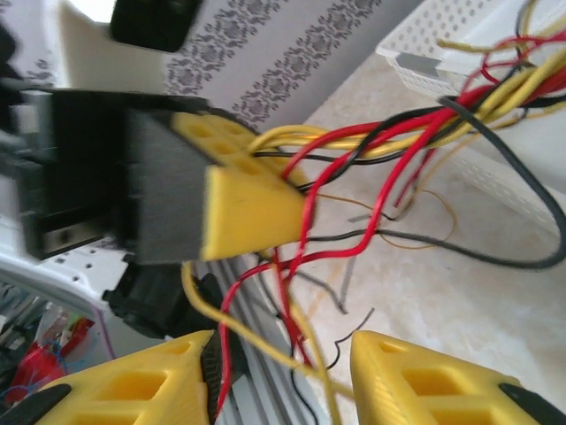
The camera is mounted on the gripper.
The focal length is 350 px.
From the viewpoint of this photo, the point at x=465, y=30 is 50.9 cm away.
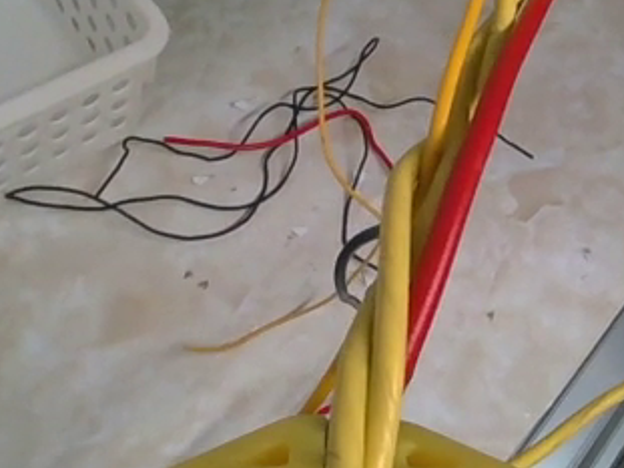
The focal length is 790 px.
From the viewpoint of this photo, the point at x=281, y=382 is 35.3 cm away.
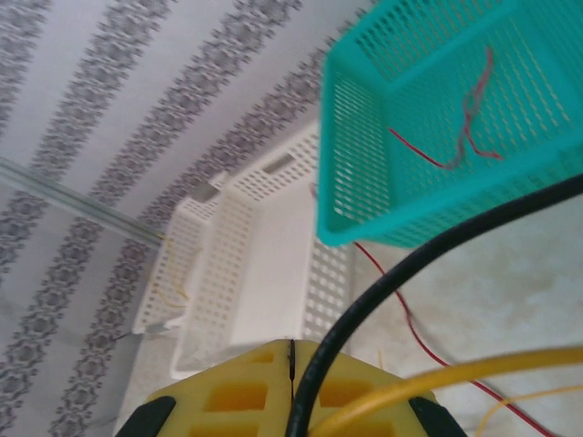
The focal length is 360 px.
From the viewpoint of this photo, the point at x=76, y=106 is 68.7 cm away.
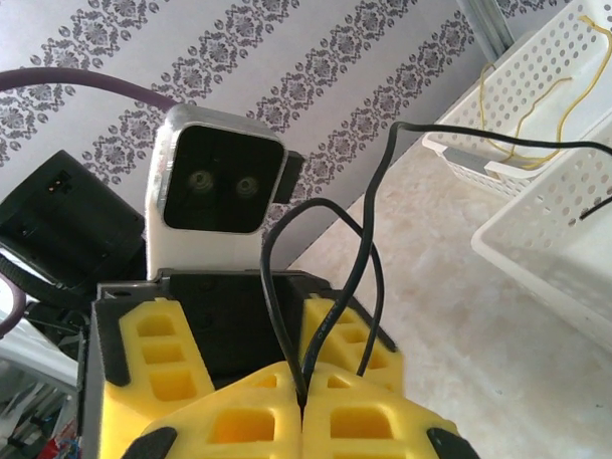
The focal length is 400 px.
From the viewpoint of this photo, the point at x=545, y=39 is 52.2 cm away.
